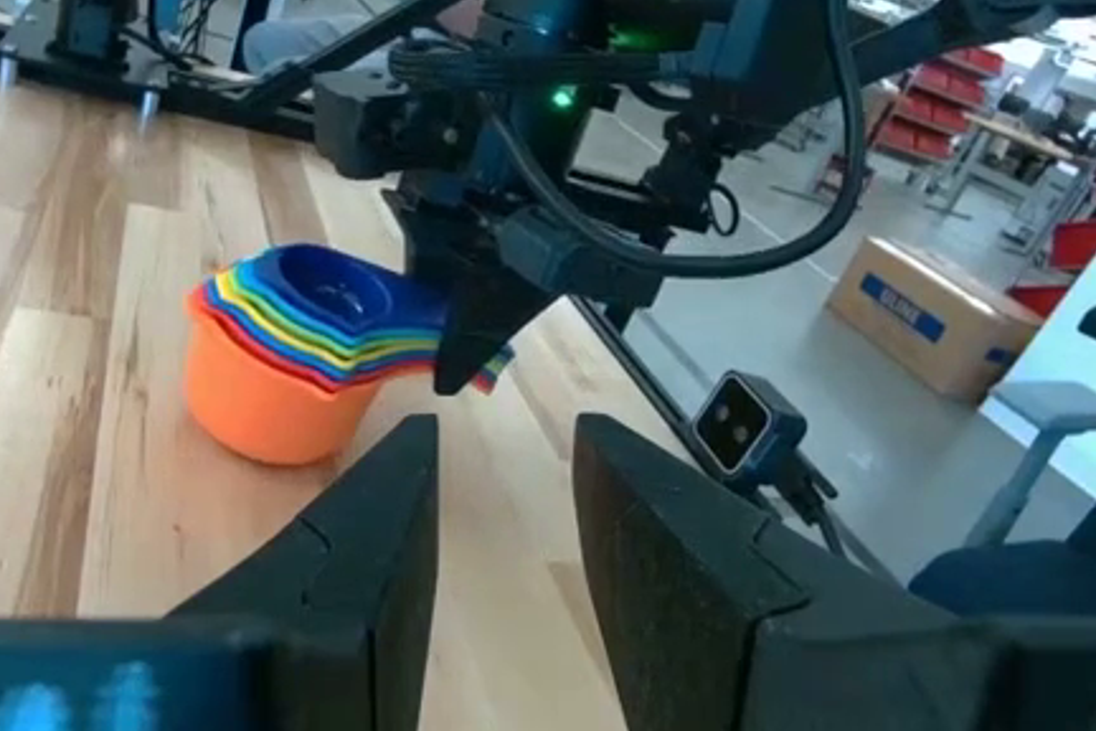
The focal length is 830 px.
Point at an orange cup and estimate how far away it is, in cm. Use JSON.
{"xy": [270, 417], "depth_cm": 32.8}
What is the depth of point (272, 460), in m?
0.343
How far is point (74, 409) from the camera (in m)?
0.337
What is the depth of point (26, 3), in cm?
75.4
